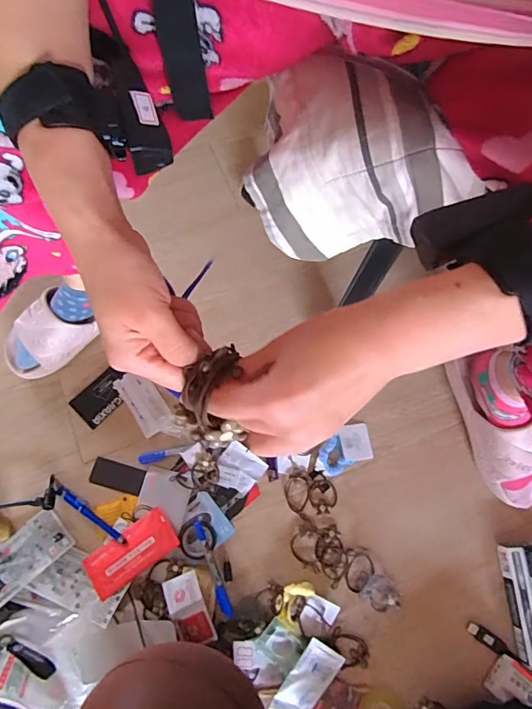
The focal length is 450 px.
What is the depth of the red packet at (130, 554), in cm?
65.0
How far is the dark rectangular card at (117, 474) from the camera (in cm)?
70.1
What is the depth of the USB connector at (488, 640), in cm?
60.7
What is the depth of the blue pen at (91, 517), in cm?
67.3
